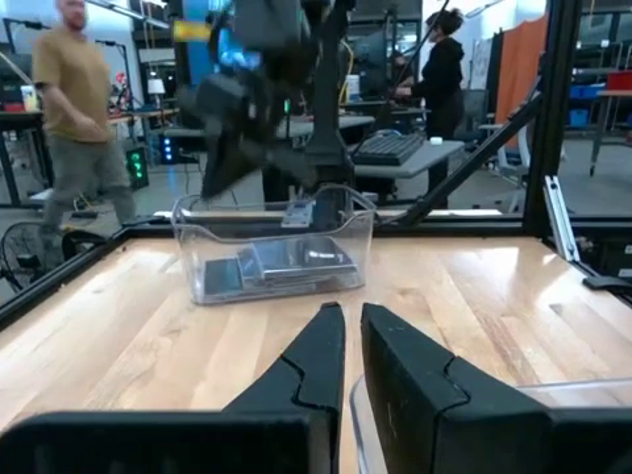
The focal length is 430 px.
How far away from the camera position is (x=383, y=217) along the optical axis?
78.1 centimetres

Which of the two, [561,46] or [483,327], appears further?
[561,46]

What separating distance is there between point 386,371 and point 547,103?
74.3 cm

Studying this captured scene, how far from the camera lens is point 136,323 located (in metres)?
0.494

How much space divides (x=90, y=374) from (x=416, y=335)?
1.361 ft

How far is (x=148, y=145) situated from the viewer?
15.412 ft

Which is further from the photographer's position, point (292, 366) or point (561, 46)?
point (561, 46)

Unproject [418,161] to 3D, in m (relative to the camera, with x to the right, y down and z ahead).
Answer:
(0.259, -0.192, 1.090)

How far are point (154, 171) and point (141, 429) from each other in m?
5.191

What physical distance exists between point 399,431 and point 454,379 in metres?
0.017

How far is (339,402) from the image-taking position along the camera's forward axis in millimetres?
64

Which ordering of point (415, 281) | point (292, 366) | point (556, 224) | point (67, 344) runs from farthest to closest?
1. point (556, 224)
2. point (415, 281)
3. point (67, 344)
4. point (292, 366)

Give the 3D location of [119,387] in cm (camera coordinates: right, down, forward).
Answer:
(-18.1, 13.9, 38.5)

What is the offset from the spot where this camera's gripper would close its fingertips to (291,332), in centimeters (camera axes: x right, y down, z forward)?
(-3.5, 8.5, 35.8)

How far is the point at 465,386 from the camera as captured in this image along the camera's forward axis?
0.209ft

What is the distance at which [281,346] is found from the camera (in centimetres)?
44.3

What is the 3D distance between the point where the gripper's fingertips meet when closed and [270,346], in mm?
352

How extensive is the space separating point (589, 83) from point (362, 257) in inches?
192.87

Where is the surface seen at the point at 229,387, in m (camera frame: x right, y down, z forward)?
(-0.078, 0.137, 0.383)

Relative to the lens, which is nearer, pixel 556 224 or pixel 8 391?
pixel 8 391

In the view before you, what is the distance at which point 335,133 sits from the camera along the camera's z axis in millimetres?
698

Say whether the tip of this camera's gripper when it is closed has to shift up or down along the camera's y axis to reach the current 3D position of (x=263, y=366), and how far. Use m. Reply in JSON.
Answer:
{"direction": "down", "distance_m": 0.106}

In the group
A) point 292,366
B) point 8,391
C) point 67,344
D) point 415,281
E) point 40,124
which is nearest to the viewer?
point 292,366

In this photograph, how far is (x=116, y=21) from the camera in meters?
4.516

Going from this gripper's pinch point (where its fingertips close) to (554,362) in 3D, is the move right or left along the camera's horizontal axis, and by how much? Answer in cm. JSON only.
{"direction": "right", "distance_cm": 21.9}

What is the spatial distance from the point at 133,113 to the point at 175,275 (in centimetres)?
432.4

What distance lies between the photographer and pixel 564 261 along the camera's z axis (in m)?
0.635
